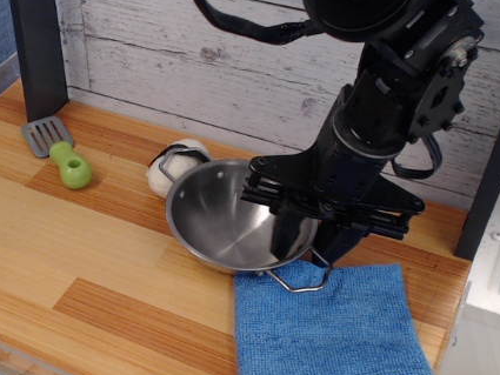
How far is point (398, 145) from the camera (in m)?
0.372
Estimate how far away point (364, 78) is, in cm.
35.4
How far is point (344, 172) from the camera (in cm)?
38.9
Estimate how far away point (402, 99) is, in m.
0.340
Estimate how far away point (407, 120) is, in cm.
35.6
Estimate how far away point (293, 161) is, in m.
0.415
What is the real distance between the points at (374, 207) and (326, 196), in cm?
2.9
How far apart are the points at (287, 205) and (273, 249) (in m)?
0.042
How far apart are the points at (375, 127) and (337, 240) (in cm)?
9.4
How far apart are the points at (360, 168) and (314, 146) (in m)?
0.048
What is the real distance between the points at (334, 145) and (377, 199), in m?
0.048
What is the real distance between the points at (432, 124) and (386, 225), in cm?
8.3
